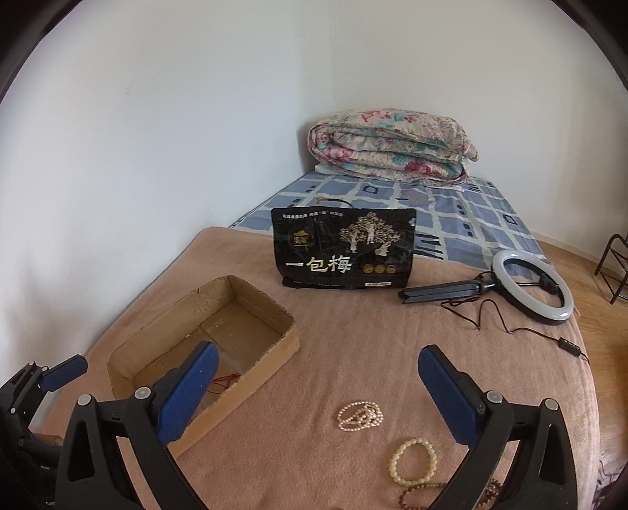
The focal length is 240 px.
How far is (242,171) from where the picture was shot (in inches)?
27.68

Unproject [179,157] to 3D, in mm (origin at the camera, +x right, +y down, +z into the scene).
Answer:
(-332, -280, 468)

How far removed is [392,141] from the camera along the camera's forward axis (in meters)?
0.869

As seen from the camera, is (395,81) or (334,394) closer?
(334,394)

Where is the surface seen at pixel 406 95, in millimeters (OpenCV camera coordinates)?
(509, -1007, 1030)

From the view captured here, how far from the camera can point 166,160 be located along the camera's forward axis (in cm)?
43.5

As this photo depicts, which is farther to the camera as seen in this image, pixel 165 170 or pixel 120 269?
pixel 165 170

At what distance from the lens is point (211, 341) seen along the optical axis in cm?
34.1

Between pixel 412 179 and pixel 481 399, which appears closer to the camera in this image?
pixel 481 399

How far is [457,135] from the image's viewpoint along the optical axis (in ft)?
2.343

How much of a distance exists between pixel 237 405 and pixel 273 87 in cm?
97.2

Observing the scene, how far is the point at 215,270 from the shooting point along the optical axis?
49.5 cm

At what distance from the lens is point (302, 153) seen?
1038 mm

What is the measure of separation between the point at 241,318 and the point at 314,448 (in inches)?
9.17

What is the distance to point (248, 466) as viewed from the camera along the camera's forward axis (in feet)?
0.660

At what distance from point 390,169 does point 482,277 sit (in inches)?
27.75

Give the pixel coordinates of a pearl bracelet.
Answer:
(360,417)

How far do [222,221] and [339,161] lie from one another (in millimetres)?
592

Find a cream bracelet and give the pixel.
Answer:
(412, 462)
